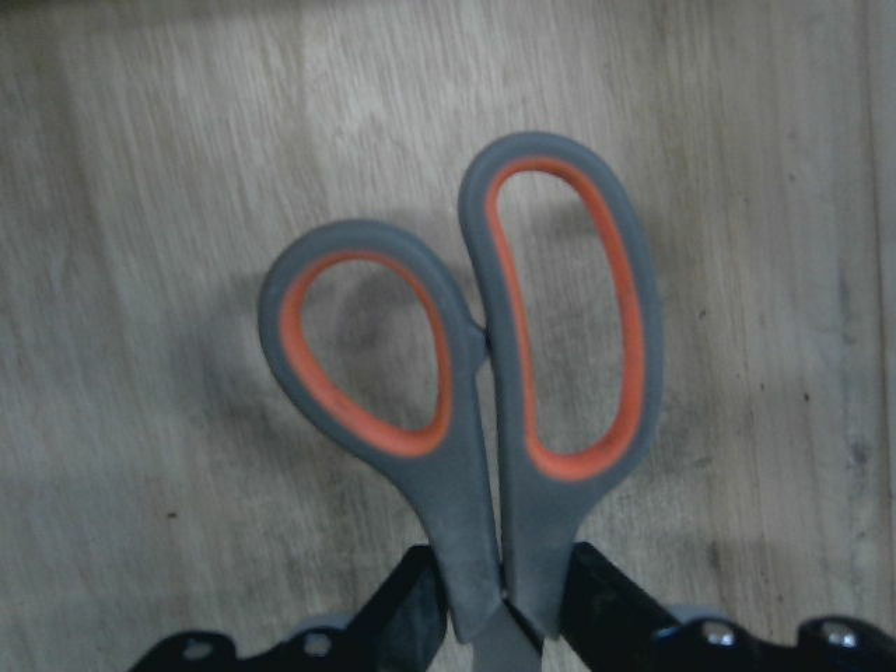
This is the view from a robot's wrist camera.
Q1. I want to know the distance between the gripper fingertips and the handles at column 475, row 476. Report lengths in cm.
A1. The fingertips are 4.1 cm from the handles at column 475, row 476.

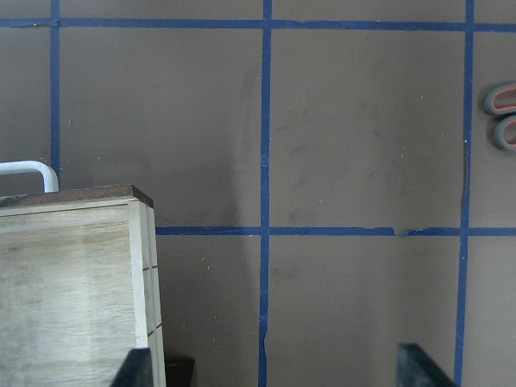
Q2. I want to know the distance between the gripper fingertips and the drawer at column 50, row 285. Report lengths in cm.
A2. The fingertips are 27.5 cm from the drawer at column 50, row 285.

